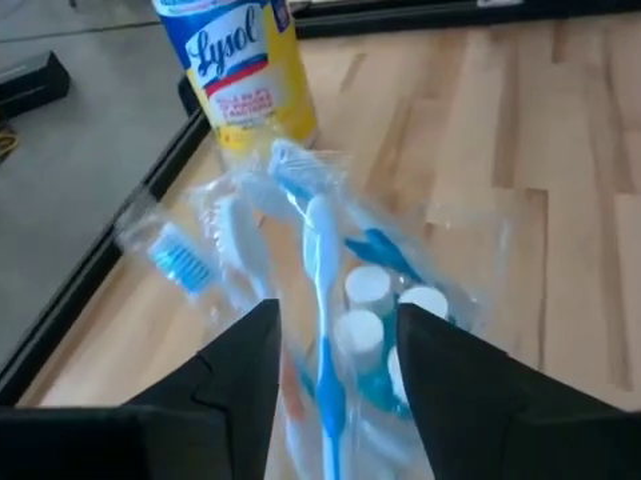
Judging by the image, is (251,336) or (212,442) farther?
(251,336)

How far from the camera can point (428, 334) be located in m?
0.086

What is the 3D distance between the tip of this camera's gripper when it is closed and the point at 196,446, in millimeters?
65

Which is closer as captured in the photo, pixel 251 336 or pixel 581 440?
pixel 581 440

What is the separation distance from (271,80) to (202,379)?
1.155 feet

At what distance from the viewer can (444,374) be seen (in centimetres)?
7.9

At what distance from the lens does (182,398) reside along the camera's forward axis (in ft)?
0.196

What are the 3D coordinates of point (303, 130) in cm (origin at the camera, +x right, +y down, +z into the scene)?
(-1.7, -10.9, 42.8)

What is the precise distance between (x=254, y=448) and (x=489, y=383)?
42 millimetres

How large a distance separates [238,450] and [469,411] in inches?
1.46

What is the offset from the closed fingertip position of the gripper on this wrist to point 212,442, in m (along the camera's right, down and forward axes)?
(-0.018, 0.005, -0.057)

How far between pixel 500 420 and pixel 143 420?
1.94 inches

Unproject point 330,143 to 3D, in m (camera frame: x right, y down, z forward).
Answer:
(0.010, -0.103, 0.463)

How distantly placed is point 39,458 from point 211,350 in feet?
0.137

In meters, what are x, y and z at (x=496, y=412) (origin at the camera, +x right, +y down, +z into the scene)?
(0.025, 0.025, 0.063)

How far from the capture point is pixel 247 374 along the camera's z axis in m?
0.071

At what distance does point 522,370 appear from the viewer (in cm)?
7.2

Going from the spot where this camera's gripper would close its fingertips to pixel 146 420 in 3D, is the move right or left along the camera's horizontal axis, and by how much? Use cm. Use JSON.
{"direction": "left", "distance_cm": 1.9}

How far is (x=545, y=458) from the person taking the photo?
0.173 feet

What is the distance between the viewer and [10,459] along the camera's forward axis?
3.5 centimetres

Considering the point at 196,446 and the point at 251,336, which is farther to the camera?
the point at 251,336

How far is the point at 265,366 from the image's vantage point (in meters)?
0.084

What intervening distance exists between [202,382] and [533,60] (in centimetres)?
54.0

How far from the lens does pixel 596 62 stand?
18.26 inches

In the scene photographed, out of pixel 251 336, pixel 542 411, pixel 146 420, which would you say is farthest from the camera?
pixel 251 336

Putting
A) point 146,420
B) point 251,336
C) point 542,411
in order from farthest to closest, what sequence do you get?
point 251,336, point 542,411, point 146,420
